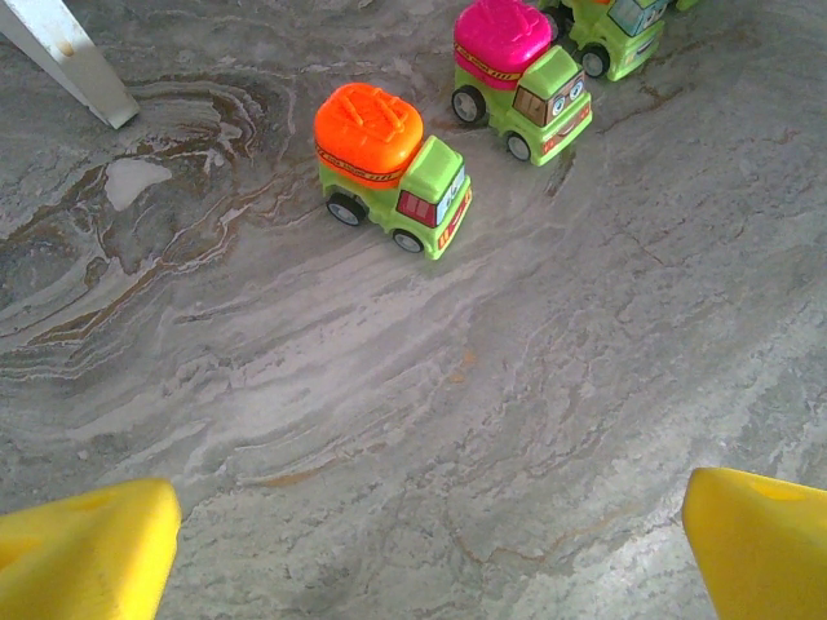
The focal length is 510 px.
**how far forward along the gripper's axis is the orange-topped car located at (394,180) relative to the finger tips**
About 79 mm.

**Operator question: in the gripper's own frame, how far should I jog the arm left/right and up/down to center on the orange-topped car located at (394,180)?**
9 mm to the left; 43 mm up.

